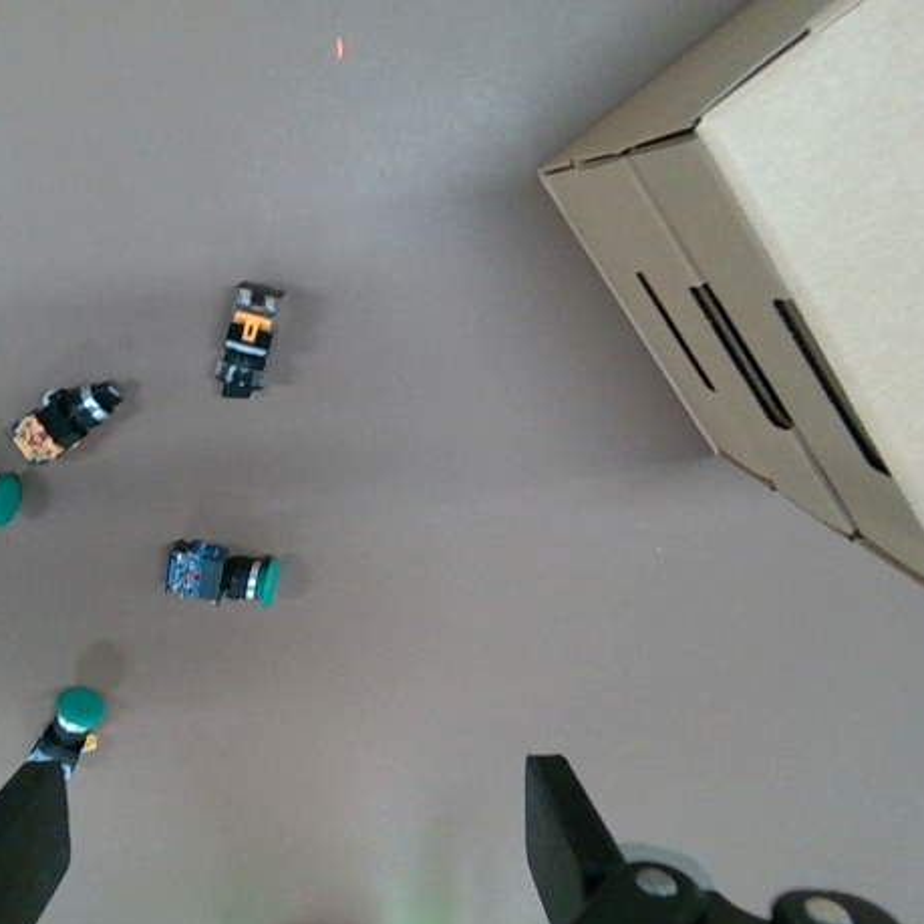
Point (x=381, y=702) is zero centimetres above the tabletop.
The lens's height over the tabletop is fifty-five centimetres.
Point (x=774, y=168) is twenty-five centimetres above the tabletop.
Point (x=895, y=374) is twenty-five centimetres above the tabletop.
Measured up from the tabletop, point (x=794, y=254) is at twenty-five centimetres.
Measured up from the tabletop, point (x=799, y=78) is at twenty-five centimetres.
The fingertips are forty-one centimetres off the tabletop.
